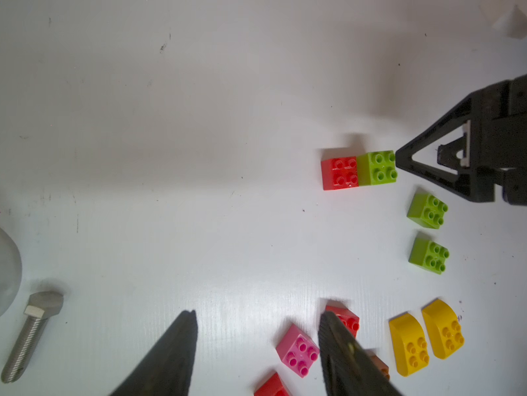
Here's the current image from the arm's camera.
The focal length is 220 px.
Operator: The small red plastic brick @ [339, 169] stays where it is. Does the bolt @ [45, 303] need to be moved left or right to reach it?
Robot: right
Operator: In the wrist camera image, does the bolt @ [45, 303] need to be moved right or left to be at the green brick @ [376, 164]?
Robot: right
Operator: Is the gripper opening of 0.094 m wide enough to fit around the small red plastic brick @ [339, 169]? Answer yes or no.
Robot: yes
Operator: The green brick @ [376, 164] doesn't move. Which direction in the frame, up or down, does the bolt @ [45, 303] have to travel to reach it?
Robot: up
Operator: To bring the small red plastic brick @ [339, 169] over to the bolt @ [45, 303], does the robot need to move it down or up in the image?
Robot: down
